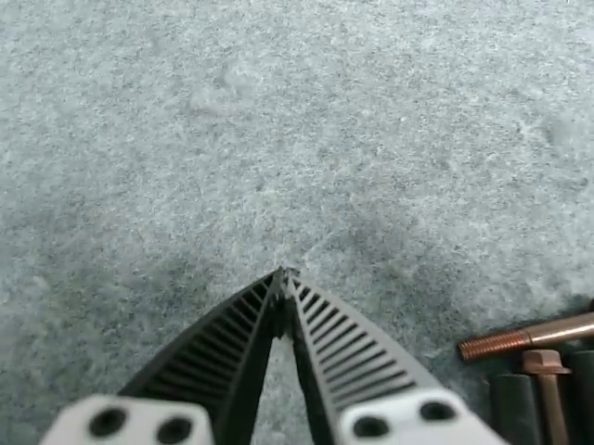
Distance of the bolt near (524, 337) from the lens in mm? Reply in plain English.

Measured from the camera, the bolt near (524, 337) is 181 mm away.

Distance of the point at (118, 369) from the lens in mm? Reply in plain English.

Measured from the camera, the point at (118, 369) is 189 mm away.

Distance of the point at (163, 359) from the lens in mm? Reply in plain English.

Measured from the camera, the point at (163, 359) is 93 mm away.

